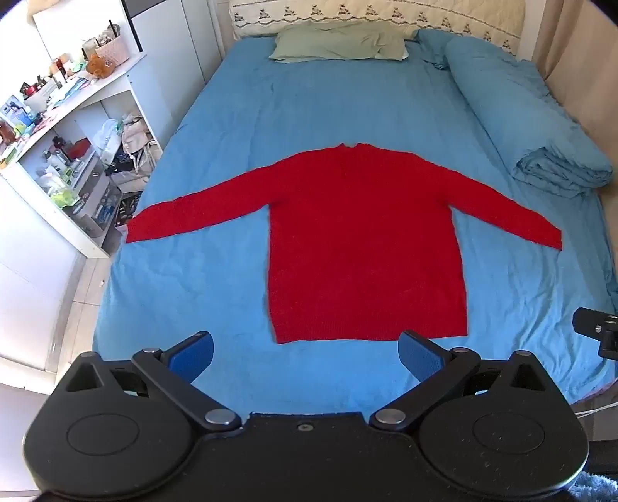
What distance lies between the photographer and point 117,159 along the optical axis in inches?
41.07

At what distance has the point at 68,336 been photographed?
3.225 feet

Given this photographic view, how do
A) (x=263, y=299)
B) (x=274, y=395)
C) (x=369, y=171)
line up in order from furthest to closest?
(x=369, y=171) → (x=263, y=299) → (x=274, y=395)

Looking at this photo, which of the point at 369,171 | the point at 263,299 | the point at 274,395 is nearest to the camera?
the point at 274,395

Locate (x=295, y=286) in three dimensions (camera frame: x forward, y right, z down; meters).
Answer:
(0.602, -0.032, 0.039)

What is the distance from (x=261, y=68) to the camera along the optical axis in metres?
1.09

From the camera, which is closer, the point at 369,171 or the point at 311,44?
the point at 369,171

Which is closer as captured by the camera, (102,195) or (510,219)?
(510,219)

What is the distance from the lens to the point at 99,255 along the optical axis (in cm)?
109.4

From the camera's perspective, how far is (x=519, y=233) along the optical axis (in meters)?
0.63

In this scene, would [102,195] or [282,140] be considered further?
[102,195]

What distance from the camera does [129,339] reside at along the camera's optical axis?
548 mm

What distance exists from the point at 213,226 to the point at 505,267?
73.9 cm

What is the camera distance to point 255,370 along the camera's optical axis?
0.53 metres

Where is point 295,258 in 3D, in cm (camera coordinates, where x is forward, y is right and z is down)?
(63.5, -3.4, -1.9)

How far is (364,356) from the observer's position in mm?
528

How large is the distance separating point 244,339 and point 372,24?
1.65 metres

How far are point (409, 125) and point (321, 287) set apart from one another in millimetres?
661

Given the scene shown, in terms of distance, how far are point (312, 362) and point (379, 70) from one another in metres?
1.23

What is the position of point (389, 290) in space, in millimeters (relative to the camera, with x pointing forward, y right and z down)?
(588, 166, 49)

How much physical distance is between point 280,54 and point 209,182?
874 millimetres

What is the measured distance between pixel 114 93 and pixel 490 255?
137.2 centimetres

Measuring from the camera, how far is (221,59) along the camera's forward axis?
1.52 metres
